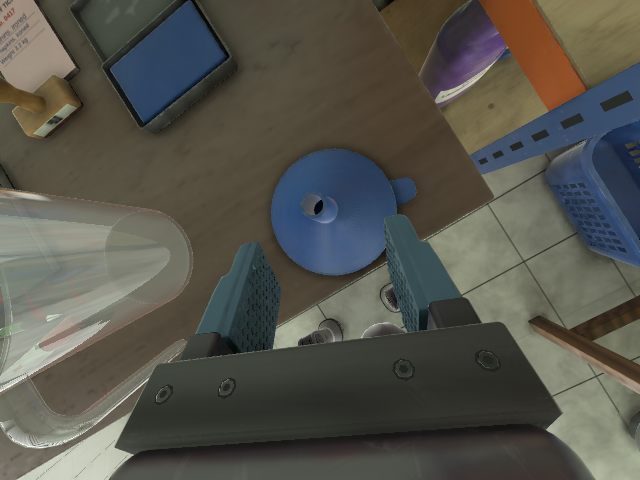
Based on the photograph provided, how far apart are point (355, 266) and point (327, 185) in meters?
0.084

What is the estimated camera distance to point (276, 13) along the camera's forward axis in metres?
0.226

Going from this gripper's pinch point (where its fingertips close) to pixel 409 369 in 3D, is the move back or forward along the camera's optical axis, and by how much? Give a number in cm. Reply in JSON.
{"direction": "back", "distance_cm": 7.6}

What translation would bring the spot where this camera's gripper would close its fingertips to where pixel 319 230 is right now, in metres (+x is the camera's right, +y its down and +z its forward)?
(-0.004, -0.016, 0.040)

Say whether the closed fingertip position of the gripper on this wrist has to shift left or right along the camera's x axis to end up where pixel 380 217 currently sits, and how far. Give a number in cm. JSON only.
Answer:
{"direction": "right", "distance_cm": 4.5}

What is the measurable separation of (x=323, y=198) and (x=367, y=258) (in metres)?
0.122

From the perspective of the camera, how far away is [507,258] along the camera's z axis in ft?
3.617

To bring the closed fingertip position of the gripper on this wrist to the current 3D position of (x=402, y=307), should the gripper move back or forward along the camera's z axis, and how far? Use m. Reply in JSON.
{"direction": "back", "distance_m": 0.026}

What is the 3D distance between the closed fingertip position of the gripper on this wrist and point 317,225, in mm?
41

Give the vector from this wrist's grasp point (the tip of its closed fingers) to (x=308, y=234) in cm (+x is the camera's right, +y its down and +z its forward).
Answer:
(-1.2, -1.3, 5.2)

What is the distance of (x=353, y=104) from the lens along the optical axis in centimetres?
22.4

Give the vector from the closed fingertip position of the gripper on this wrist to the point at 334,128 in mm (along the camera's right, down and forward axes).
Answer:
(10, -111, 96)

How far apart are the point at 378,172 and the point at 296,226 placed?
3.45 inches

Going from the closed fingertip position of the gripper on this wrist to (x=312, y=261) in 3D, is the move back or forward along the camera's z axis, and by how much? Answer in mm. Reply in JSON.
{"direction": "forward", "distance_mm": 85}

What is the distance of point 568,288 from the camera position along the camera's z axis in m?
1.082

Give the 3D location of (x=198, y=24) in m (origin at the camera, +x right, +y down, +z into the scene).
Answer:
(-0.108, -0.192, 0.221)

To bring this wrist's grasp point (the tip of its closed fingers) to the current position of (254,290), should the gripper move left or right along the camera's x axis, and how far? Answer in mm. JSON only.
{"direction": "left", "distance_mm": 33}

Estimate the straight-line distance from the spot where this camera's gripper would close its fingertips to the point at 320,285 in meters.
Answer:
0.114

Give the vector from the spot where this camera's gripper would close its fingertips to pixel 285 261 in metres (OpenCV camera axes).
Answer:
(-0.037, 0.012, 0.111)

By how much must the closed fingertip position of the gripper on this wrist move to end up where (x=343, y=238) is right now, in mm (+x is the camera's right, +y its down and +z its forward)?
(14, -10, 50)
